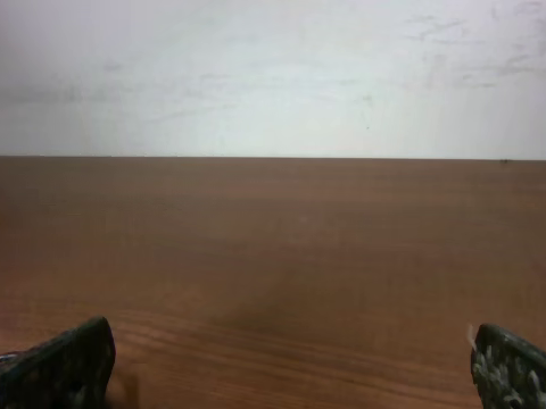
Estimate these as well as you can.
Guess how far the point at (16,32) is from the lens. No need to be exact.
71 centimeters
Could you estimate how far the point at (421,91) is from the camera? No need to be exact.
54 centimeters
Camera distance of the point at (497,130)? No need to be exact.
53 centimeters
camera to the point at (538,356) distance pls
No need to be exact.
7 centimeters
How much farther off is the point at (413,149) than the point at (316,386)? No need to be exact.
32 centimeters
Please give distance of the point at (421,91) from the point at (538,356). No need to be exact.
54 centimeters
